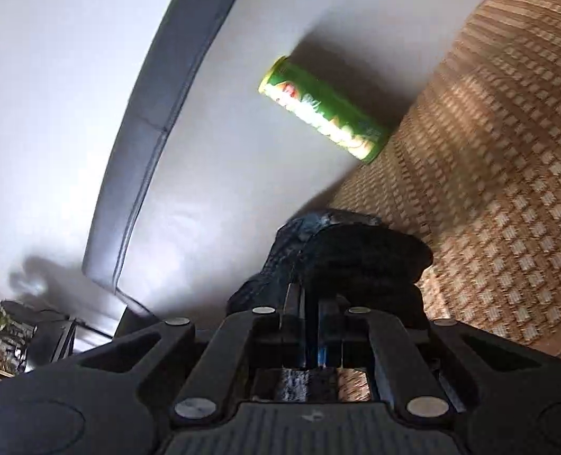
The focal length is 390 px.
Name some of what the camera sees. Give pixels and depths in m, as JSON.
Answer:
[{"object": "green crisp tube", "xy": [324, 110], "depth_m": 0.590}]

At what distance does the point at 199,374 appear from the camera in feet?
0.232

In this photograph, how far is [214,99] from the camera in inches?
26.12

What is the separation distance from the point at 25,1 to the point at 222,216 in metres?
0.642

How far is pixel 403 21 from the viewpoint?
53.1 centimetres

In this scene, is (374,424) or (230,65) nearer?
(374,424)

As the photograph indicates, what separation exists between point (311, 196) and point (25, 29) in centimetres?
70.9

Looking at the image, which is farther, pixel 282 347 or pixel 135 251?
pixel 135 251

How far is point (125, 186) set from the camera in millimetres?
815

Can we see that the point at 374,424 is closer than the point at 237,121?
Yes

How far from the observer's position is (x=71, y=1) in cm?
60.1

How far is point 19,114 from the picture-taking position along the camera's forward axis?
0.745 meters

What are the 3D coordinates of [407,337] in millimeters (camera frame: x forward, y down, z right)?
(85, 26, 29)

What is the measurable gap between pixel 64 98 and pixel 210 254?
0.473 meters

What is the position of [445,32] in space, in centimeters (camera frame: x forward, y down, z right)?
(52.1, -30.3, 25.3)

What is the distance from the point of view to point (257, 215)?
0.780 m

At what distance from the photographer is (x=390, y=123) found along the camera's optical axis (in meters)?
0.632

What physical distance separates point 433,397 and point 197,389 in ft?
0.136
